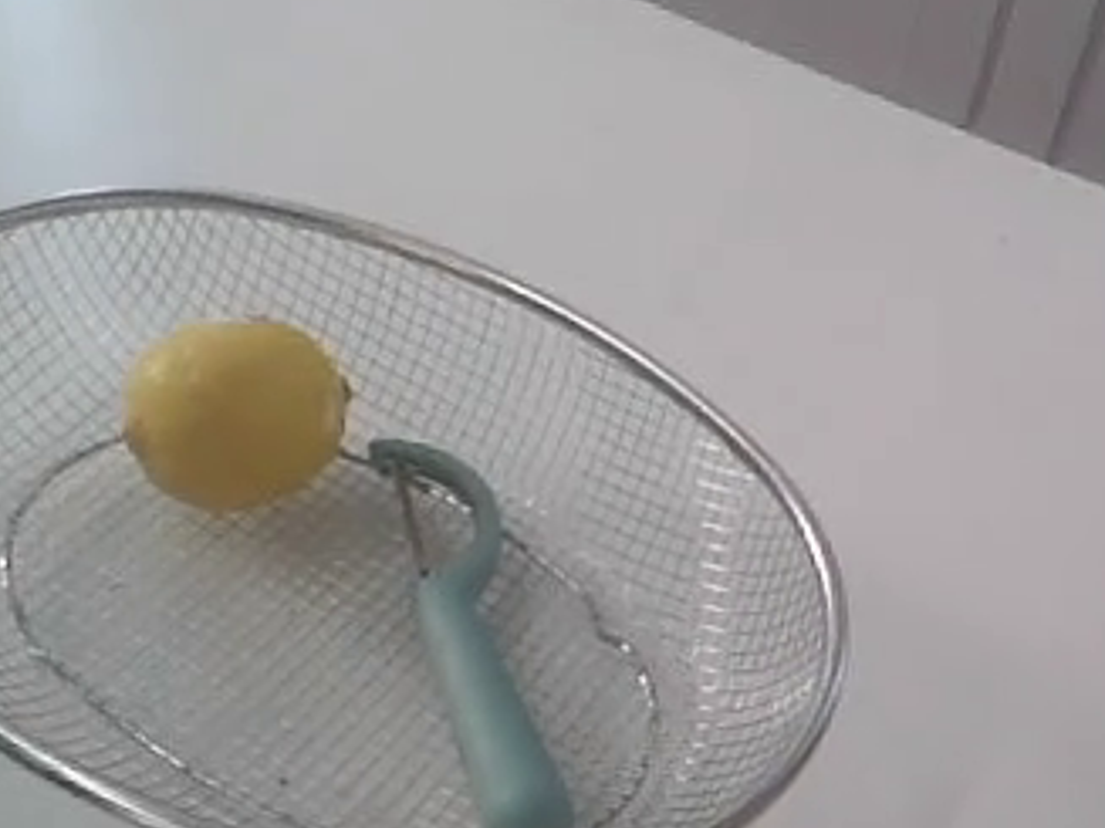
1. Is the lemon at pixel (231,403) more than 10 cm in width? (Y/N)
N
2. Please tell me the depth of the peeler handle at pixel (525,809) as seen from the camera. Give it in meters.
Close to 0.432 m.
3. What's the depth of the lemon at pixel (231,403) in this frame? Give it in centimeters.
Somewhere near 48.6 cm.
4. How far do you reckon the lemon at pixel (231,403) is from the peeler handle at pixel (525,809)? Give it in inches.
roughly 6.1 in
